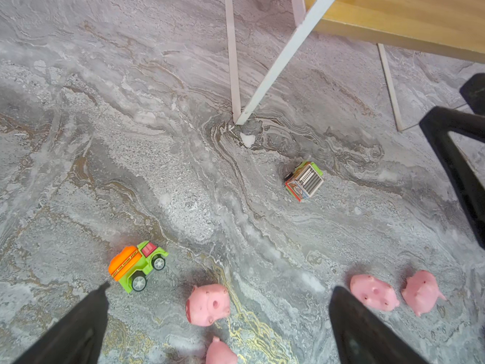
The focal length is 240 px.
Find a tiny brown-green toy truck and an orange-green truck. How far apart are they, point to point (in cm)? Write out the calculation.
Tiny brown-green toy truck: at (304, 181), depth ≈ 28.3 cm
Orange-green truck: at (137, 266), depth ≈ 22.5 cm
Gap across the image ≈ 18.7 cm
Depth gap = 28.3 − 22.5 = 5.8 cm
Total distance = √(gap across the image² + depth gap²) = √(18.7² + 5.8²) = 19.6 cm
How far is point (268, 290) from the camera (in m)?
0.28
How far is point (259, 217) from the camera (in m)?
0.29
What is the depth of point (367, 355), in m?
0.07
